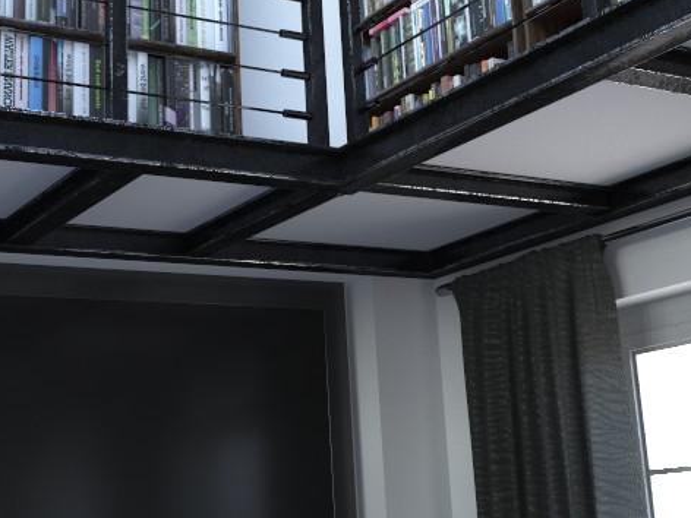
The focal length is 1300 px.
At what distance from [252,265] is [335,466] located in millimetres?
710

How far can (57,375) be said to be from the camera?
376 cm

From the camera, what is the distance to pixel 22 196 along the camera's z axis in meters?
3.34

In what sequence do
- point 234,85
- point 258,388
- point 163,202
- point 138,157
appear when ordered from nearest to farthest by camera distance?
1. point 138,157
2. point 163,202
3. point 234,85
4. point 258,388

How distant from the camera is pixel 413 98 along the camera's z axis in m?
4.10

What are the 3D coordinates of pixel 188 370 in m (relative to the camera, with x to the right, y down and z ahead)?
(-0.48, 0.34, 3.97)

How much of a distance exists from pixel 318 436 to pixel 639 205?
1.31 metres

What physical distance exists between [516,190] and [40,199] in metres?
1.24

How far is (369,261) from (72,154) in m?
1.61

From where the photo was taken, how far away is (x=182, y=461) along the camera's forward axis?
12.8ft

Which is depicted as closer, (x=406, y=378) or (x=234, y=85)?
(x=234, y=85)

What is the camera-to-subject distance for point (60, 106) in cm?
351

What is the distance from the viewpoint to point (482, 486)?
154 inches

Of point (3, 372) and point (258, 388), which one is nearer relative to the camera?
point (3, 372)

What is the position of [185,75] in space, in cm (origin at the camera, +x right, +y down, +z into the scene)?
(-46, -53, 373)

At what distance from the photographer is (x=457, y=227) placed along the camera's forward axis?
3980mm

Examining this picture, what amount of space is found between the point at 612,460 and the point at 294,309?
120 centimetres

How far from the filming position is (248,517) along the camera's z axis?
3.99 m

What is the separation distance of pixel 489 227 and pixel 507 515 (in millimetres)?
858

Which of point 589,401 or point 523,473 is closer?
point 589,401

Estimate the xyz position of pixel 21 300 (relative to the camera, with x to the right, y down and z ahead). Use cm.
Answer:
(-92, 12, 374)

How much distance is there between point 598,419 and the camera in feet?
11.5

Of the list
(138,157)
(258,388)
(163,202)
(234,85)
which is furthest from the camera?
(258,388)
